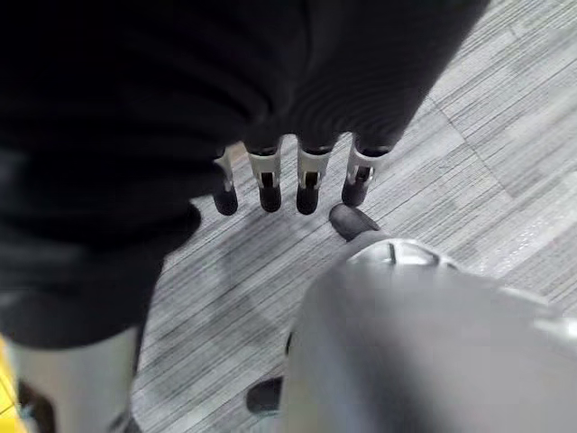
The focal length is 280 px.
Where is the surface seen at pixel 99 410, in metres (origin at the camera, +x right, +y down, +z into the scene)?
(-0.060, 0.062, 0.099)

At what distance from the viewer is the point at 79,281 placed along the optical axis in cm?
7.7

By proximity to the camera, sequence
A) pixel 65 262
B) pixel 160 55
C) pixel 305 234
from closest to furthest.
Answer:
pixel 160 55 < pixel 65 262 < pixel 305 234

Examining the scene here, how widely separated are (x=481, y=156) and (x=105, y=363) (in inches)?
29.06

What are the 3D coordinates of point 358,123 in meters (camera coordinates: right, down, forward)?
(0.030, -0.038, 0.101)

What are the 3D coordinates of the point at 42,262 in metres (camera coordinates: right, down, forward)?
(-0.058, 0.008, 0.071)

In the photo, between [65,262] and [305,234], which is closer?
[65,262]

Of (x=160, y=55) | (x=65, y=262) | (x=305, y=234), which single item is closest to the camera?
(x=160, y=55)

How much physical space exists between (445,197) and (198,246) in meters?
0.530

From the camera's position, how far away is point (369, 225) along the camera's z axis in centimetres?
54.8

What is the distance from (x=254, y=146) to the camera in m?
0.124

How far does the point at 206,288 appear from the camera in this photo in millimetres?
587

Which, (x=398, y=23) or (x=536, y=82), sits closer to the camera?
(x=398, y=23)

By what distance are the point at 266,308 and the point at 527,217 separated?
56.8cm

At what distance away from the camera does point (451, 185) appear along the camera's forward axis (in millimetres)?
606

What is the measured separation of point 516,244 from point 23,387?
2.492 feet

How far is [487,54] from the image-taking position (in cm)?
61.6

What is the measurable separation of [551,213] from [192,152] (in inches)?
30.86

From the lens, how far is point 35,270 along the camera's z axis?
7.1 centimetres

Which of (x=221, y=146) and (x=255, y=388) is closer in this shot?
(x=221, y=146)

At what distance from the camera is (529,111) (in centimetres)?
60.2

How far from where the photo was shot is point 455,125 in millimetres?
613

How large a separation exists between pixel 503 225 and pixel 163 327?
2.412ft
